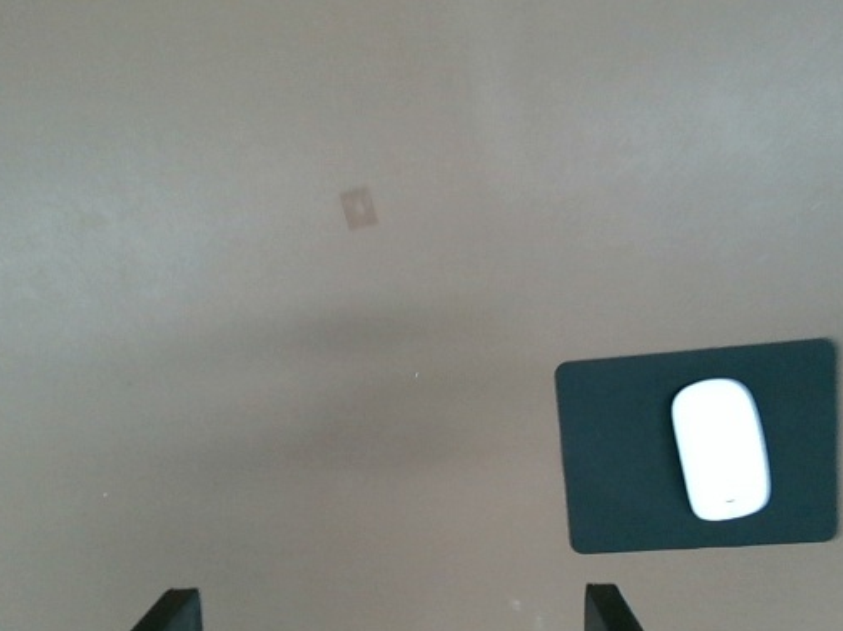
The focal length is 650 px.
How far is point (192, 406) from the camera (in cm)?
54.5
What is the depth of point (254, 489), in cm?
55.5
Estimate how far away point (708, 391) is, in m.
0.48
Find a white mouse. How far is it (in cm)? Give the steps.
Location: (720, 438)
Opposite edges: (706, 379), (736, 516)
Apparent span = sqrt((736 - 706)**2 + (516 - 379)**2) = 140 px
Physical span ~ 10.7 cm
Distance from the camera = focal length * physical span / apparent span = 650 * 10.7 / 140 = 49.7 cm
